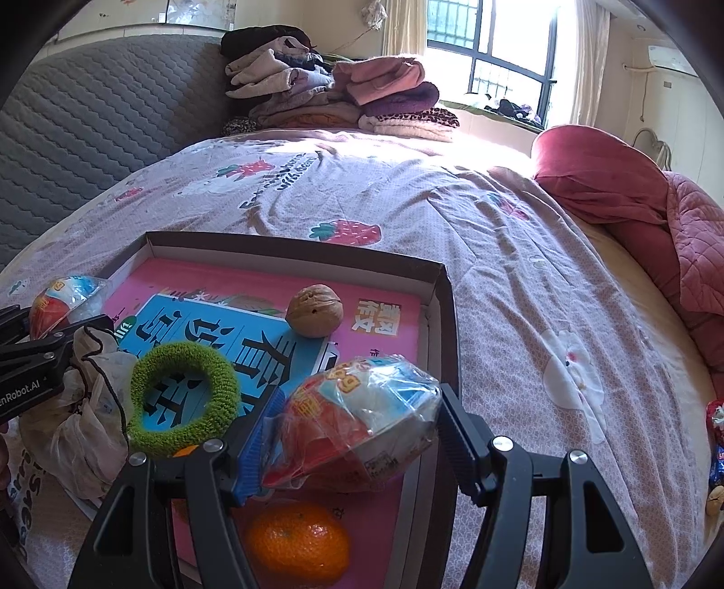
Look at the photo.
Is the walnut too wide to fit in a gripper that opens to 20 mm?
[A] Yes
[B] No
A
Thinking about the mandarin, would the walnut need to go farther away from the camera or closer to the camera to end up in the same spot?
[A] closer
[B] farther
A
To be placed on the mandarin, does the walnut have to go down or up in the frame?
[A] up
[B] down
B
